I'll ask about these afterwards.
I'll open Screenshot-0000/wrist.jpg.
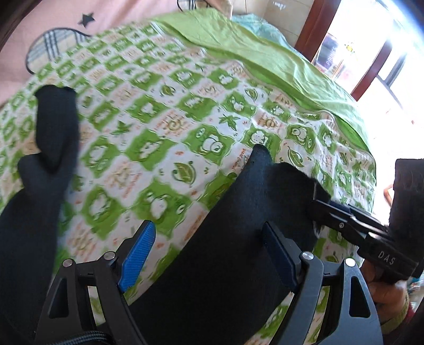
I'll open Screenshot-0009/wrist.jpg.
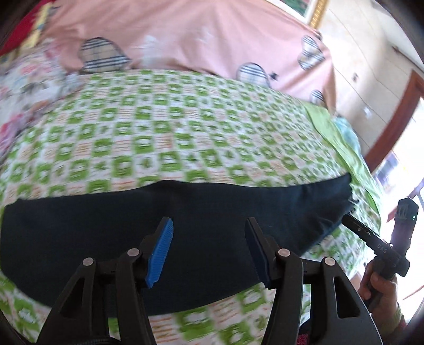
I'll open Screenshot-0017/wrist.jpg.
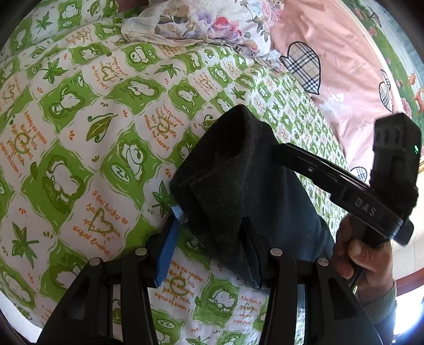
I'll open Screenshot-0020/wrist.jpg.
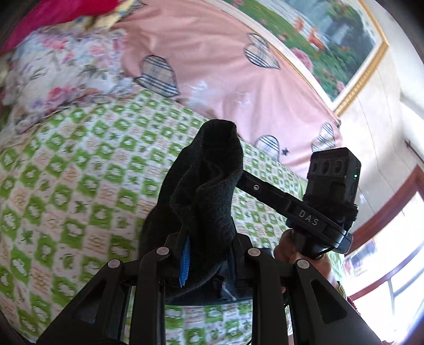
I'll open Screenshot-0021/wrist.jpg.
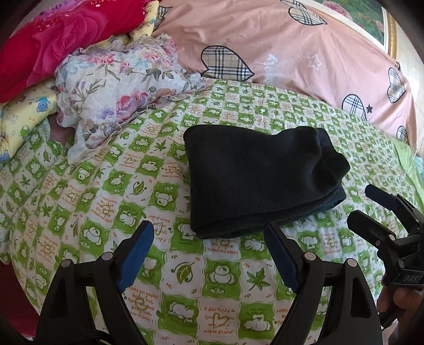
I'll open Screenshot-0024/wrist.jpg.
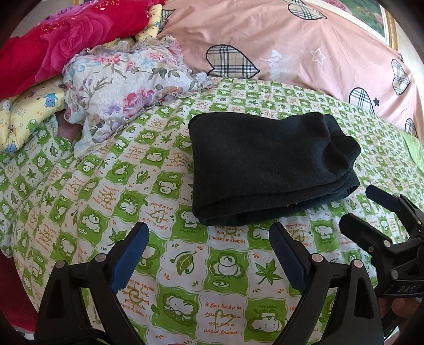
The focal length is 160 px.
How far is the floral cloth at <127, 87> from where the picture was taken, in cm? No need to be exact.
30cm
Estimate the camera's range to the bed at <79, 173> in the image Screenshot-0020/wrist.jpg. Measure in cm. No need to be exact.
23cm
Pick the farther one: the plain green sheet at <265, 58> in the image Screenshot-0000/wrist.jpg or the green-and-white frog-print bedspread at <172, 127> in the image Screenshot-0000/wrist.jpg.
The plain green sheet
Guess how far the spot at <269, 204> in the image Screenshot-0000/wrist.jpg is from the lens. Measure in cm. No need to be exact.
12cm
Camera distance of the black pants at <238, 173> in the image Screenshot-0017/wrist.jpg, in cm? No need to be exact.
11cm
